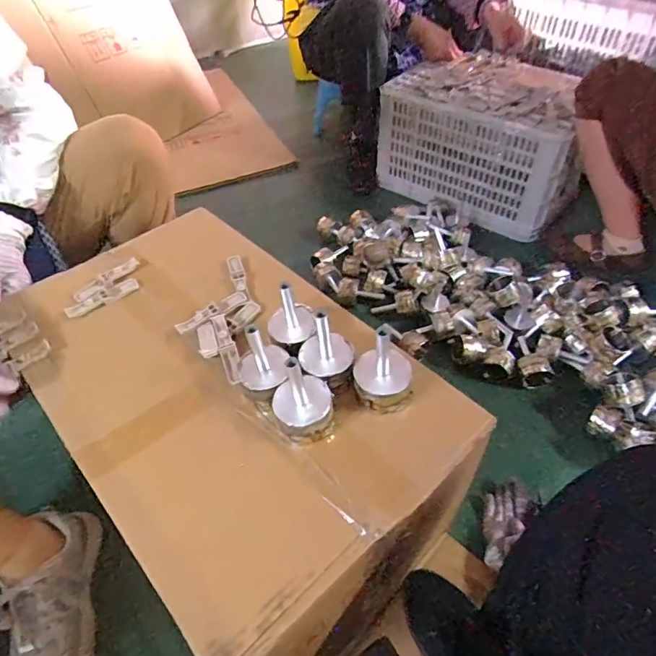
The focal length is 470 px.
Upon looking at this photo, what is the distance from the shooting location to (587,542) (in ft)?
2.339

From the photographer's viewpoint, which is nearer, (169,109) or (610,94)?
(610,94)

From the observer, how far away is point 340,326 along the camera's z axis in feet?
2.124

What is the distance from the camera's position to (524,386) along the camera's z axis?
3.140ft

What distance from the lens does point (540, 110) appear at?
1.211 m

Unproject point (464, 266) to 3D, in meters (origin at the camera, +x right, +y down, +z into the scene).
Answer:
(0.342, -0.152, 1.172)

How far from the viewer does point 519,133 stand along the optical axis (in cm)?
115.5

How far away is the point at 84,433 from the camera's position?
0.528m

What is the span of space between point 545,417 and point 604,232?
57.6cm

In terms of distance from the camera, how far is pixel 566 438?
0.855m

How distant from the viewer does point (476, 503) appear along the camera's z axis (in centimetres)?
80.4

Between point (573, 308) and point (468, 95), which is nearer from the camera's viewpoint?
point (573, 308)

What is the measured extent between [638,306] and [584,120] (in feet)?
1.682

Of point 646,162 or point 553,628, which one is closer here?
point 553,628

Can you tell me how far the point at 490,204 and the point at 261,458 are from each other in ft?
3.607

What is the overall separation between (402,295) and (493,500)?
1.571ft

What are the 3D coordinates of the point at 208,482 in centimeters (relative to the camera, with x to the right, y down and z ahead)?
(-12.4, 16.1, 48.7)

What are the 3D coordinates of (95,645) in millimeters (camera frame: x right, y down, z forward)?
(-333, 454, 671)

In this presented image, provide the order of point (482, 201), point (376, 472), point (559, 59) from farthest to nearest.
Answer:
point (559, 59)
point (482, 201)
point (376, 472)

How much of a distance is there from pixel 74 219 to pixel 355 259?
626 millimetres

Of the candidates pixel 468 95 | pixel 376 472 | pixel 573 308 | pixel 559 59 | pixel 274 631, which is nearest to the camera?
pixel 274 631

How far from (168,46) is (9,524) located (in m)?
1.754

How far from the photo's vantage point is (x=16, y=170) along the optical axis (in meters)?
0.730
